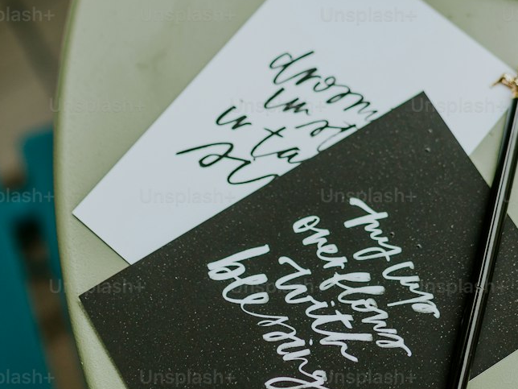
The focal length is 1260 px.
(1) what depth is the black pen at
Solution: 17.6 in.
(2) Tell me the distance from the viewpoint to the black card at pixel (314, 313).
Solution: 17.6 in.
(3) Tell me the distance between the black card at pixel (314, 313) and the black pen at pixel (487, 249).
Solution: 2.6 in.
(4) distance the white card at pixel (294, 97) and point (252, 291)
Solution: 2.9 in.
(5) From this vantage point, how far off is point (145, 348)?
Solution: 17.4 in.
